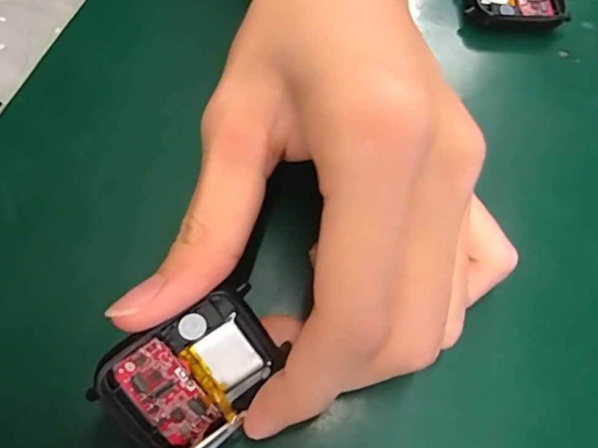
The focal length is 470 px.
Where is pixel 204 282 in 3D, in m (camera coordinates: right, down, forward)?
(-0.024, 0.015, 0.121)

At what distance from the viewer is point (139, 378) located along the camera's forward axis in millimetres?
128

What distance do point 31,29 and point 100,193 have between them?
1305mm

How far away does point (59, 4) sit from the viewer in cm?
123.8

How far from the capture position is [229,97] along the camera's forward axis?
13.2 cm

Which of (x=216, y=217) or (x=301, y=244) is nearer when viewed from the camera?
(x=216, y=217)

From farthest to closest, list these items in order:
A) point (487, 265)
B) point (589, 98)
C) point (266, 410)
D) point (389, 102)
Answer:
point (589, 98), point (487, 265), point (266, 410), point (389, 102)

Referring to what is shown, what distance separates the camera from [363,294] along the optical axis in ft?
0.342

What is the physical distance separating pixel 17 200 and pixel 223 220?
0.094 metres

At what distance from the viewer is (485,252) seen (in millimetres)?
145

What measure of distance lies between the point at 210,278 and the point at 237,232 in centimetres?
1.4

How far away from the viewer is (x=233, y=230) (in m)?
0.125

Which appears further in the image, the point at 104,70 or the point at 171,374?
the point at 104,70

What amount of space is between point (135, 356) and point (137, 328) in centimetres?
1.0

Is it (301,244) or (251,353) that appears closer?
(251,353)

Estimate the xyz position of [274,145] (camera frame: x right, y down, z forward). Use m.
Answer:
(-0.007, -0.022, 0.131)

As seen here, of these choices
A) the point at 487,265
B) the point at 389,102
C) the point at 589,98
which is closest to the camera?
the point at 389,102

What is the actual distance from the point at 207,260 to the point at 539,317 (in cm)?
11.4

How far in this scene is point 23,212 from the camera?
6.69 inches

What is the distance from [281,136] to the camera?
130 millimetres

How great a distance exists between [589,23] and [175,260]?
223 millimetres

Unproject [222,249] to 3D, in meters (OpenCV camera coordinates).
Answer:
(-0.020, 0.006, 0.122)

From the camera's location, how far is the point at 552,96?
0.199 metres
